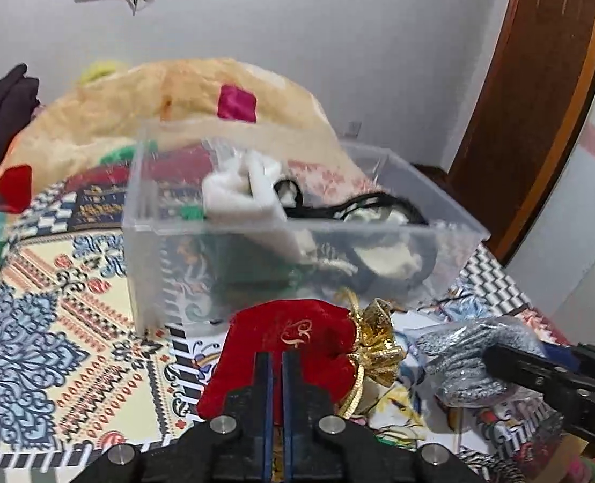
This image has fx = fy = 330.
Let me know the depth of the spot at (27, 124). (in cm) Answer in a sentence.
The distance from the camera to the spot at (27, 124) comes out to 50.9 centimeters.

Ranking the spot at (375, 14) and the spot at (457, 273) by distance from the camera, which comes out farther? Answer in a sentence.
Measured from the camera, the farther of the spot at (375, 14) and the spot at (457, 273) is the spot at (375, 14).

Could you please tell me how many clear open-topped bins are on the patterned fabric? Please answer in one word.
One

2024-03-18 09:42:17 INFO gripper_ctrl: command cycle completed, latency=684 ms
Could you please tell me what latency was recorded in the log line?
684 ms

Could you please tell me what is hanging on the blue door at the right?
The door at the right is actually brown, and nothing can be seen hanging on it.

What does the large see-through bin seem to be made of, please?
It seems to be made of clear plastic.

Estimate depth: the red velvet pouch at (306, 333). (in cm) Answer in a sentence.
The red velvet pouch at (306, 333) is at a depth of 13.4 centimeters.

